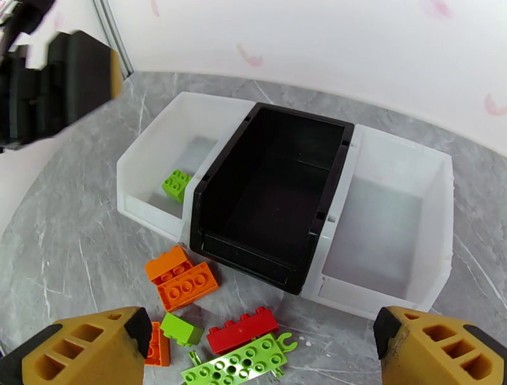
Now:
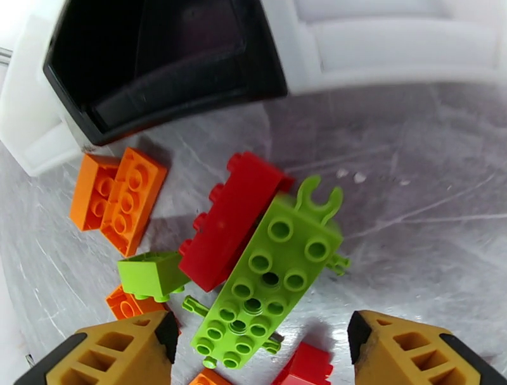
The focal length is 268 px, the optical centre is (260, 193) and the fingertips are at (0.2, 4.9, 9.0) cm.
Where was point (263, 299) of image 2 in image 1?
[238, 369]
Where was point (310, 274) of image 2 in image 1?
[266, 368]
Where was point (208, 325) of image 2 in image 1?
[201, 368]
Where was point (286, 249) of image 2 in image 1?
[263, 353]
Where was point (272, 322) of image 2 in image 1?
[234, 381]
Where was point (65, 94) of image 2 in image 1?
[197, 214]
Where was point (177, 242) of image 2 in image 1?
[200, 322]
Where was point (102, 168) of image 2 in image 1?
[186, 262]
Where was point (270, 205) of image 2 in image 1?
[266, 334]
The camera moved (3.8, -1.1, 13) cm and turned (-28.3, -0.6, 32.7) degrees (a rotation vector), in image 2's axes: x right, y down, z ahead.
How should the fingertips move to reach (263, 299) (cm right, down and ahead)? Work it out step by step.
Same point in image 1: (238, 369)
Lens distortion: too large to triangulate
Estimated depth ~ 10.8 cm
Right of the camera ~ 0.1 cm
Down from the camera ~ 4.6 cm
Offset = (right, down, depth) - fingertips = (0.1, 4.6, 10.8) - (0.2, 4.9, 9.0) = (-0.1, -0.3, 1.8) cm
Is that point where the fingertips would close? no
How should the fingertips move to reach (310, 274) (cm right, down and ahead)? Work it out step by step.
Same point in image 1: (266, 368)
Lens distortion: too large to triangulate
Estimated depth ~ 10.1 cm
Right of the camera ~ 2.0 cm
Down from the camera ~ 3.2 cm
Offset = (right, down, depth) - fingertips = (2.0, 3.2, 10.1) - (0.2, 4.9, 9.0) = (1.8, -1.7, 1.1) cm
Is that point where the fingertips would close? no
